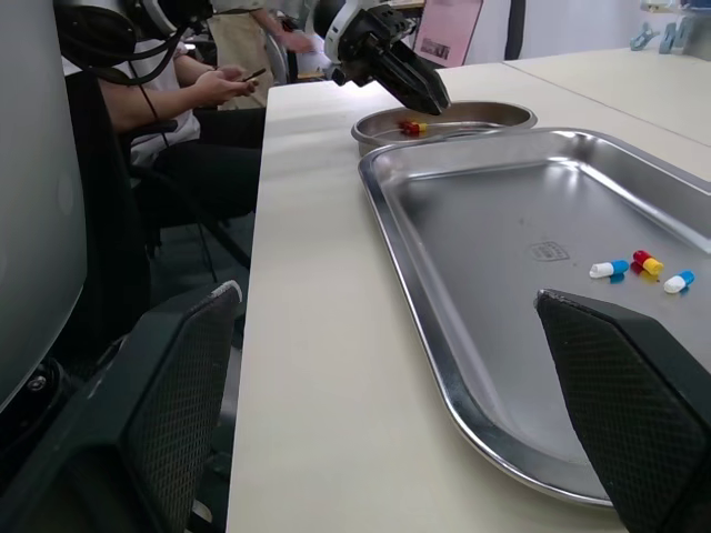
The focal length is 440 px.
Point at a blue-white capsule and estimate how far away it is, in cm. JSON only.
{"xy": [616, 267], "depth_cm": 23.6}
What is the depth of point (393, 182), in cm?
35.6
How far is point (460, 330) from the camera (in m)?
0.21
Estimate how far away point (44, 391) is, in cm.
25.1
